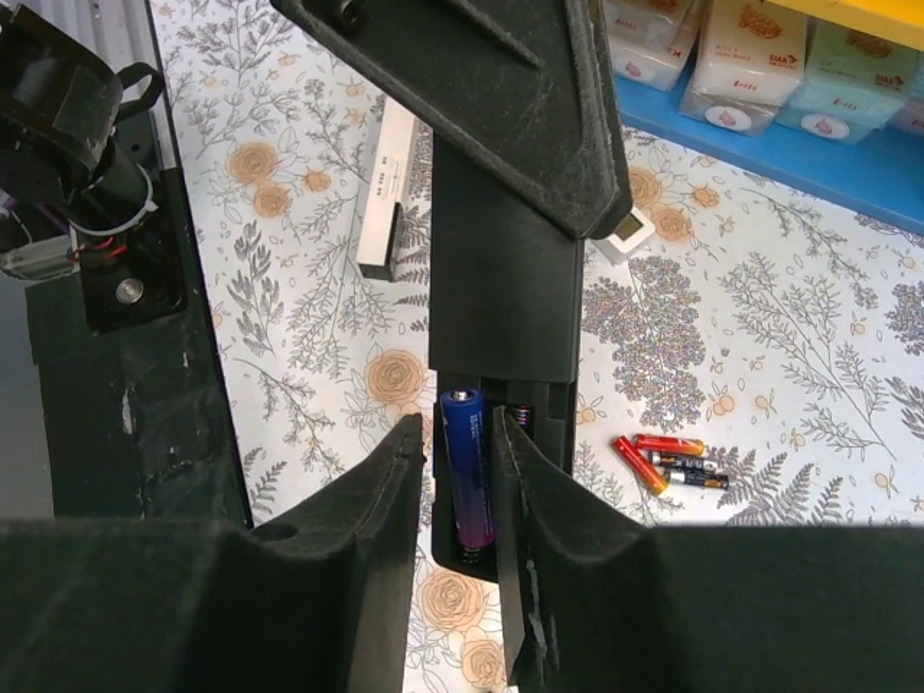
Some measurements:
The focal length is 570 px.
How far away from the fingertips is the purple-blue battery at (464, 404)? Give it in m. Around 0.015m, I'd say.
